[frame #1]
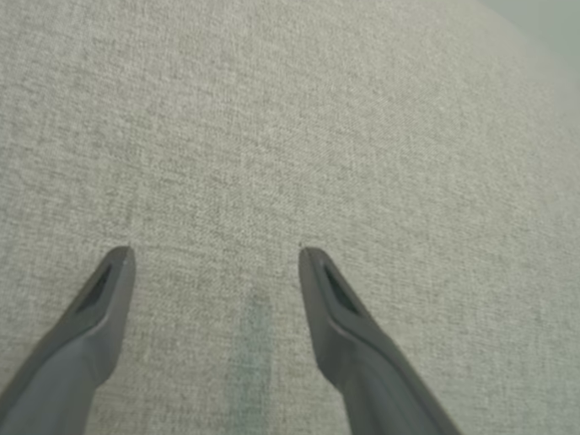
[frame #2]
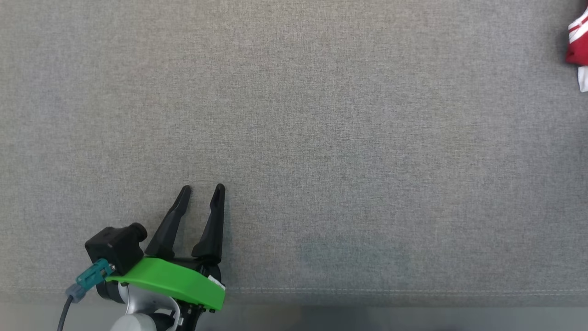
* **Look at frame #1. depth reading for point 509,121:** 24.6 cm
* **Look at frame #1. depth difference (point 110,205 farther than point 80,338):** 3.2 cm
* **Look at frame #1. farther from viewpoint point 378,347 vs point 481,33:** point 481,33
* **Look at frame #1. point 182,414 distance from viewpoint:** 9.4 cm
